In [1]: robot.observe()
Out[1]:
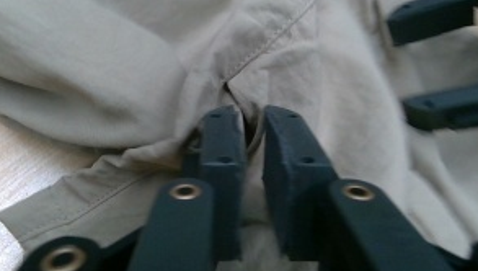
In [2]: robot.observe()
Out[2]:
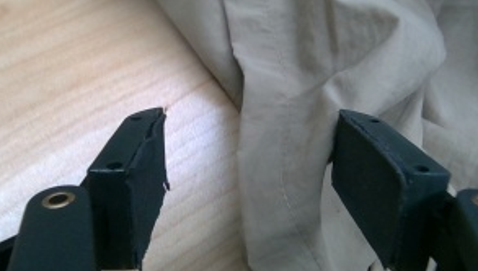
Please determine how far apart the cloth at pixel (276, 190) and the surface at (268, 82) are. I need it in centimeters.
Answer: ~4.7 centimeters
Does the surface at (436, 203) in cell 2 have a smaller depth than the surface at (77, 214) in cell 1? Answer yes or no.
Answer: yes
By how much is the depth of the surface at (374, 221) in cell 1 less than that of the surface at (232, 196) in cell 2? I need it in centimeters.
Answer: 9.1 centimeters
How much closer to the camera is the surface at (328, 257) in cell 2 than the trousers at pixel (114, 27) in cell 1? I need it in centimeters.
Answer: 4.5 centimeters
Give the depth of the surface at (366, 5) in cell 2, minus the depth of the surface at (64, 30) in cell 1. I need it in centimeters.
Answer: -2.7 centimeters
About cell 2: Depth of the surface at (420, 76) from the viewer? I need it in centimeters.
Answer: ~13.6 centimeters
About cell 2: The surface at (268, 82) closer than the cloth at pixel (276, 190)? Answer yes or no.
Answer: no
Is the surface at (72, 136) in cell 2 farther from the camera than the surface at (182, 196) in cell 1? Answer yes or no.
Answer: yes
